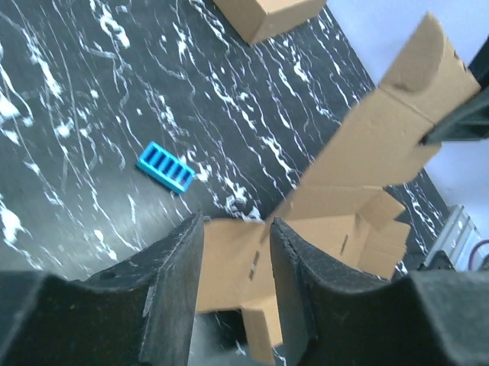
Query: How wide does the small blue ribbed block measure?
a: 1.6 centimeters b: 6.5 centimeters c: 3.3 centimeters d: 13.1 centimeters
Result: c
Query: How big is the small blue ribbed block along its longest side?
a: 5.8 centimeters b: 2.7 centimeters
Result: a
